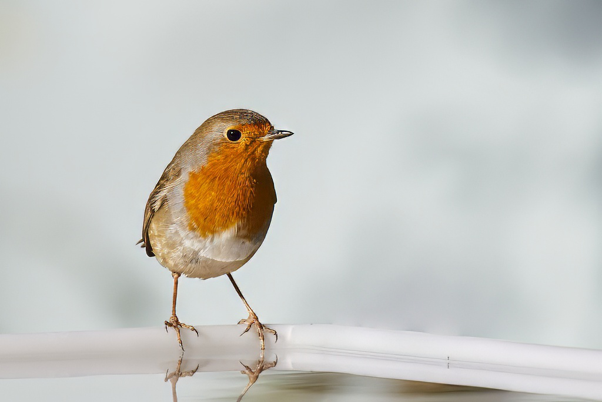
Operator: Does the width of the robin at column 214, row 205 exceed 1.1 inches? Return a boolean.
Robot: true
